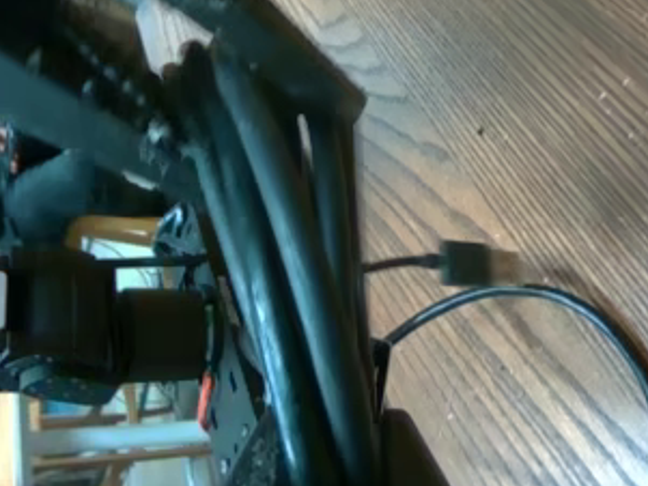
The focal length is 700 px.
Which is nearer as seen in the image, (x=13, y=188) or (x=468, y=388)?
(x=468, y=388)

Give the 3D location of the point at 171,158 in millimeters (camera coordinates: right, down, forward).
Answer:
(-19, -11, 88)

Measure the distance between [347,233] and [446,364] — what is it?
0.245 m

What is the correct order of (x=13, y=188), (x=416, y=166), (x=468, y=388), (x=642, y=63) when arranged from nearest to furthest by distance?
(x=642, y=63) → (x=468, y=388) → (x=416, y=166) → (x=13, y=188)

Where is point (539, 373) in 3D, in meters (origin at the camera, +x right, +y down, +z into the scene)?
(0.083, 0.049, 0.266)

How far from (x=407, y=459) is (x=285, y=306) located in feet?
0.071

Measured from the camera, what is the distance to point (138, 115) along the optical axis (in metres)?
0.089

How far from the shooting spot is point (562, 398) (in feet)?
0.841

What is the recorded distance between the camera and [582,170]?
0.254 metres

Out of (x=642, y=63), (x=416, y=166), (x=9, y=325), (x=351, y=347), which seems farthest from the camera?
(x=9, y=325)

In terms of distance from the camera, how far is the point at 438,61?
0.335 m

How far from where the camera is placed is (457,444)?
0.305 metres

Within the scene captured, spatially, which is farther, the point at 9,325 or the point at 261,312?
the point at 9,325

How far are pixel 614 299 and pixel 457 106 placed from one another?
0.402 ft

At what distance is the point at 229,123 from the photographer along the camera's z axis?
0.082 m

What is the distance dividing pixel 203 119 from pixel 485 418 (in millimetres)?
239

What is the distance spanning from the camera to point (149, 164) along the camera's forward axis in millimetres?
89

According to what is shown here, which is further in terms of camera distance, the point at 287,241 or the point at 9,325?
the point at 9,325

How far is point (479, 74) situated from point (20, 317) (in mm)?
286

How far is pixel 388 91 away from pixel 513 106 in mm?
99

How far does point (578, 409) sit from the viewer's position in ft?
0.821

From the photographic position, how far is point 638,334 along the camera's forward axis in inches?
9.03

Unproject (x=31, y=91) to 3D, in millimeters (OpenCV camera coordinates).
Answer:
(-36, -19, 87)
